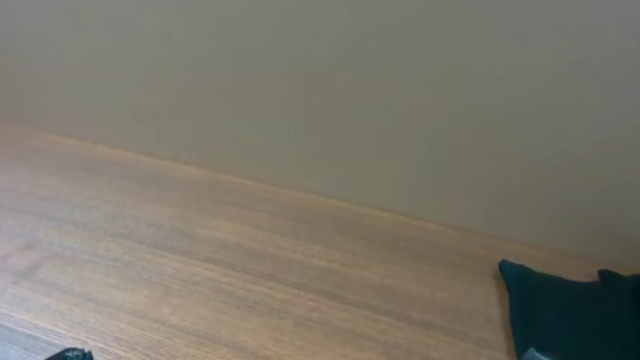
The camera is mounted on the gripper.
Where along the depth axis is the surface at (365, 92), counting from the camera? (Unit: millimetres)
about 585 mm
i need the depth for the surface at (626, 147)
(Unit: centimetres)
about 52.4 cm
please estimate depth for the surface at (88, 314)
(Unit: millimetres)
about 369 mm
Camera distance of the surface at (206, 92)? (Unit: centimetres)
about 64.9 cm
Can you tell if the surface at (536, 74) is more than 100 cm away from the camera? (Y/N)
N
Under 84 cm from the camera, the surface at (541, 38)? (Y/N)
Y
